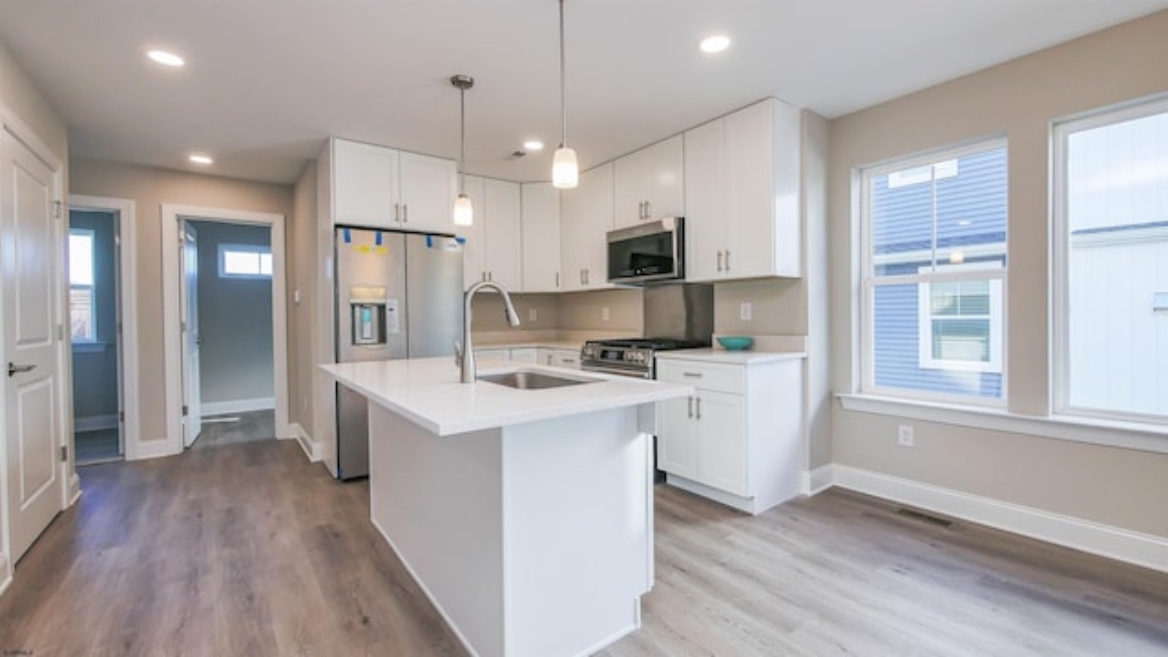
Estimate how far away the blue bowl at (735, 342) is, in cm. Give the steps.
Edge pixels: (717, 342), (754, 342)
Actual size: about 25.5 cm
Apparent size = 754 - 717 = 37 px
Focal length: about 520 px
Distance from the camera = focal length * actual size / apparent size = 520 * 25.5 / 37 = 358.4 cm
